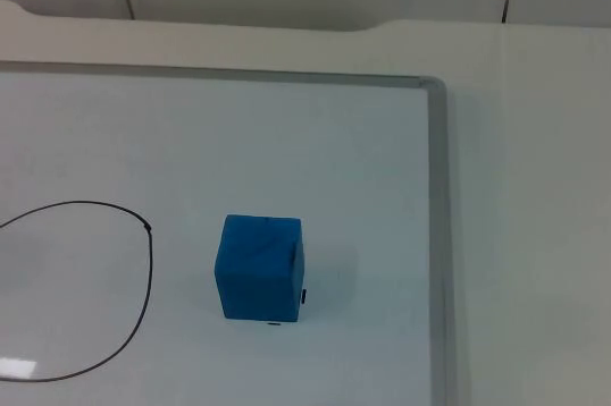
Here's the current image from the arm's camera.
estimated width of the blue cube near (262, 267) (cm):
5.8
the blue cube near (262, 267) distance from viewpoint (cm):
42.7
